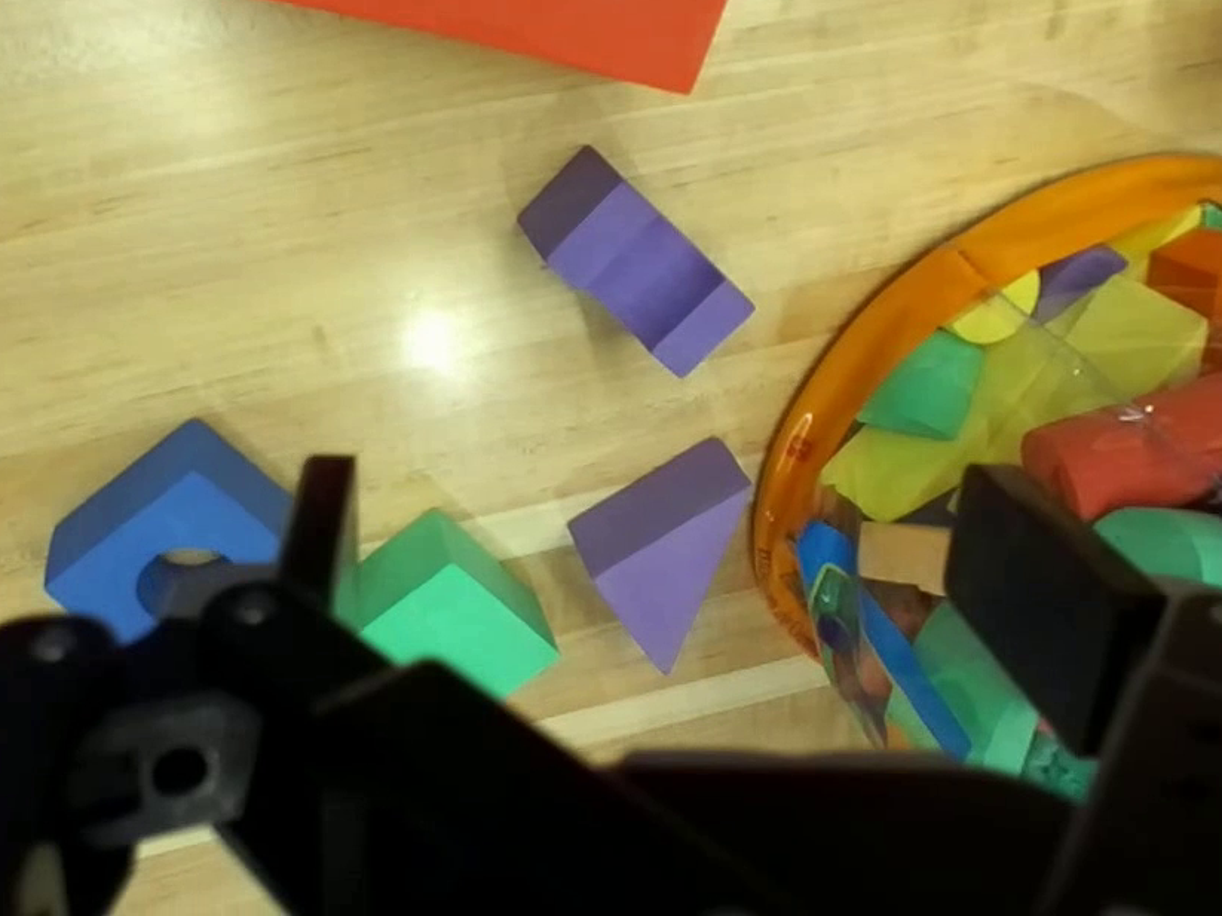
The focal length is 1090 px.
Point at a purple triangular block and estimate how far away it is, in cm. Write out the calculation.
Position in the image: (661, 545)
Opposite edges: (606, 603), (737, 525)
Size in the image = sqrt((737 - 606)^2 + (603 - 525)^2) = 152 px
True size ≈ 6.2 cm
Distance = focal length * true size / size in the image = 1090 * 6.2 / 152 = 44.5 cm
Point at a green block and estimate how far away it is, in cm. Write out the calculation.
Position in the image: (456, 612)
Opposite edges: (379, 547), (521, 686)
Size in the image = sqrt((521 - 379)^2 + (686 - 547)^2) = 199 px
True size ≈ 8.3 cm
Distance = focal length * true size / size in the image = 1090 * 8.3 / 199 = 45.5 cm
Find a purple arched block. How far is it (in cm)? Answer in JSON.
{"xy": [637, 265], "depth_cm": 38.6}
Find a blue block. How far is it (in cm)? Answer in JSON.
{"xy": [146, 508], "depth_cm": 38.0}
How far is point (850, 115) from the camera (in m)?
0.398
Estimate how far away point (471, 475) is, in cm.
44.4
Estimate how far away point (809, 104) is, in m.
0.393
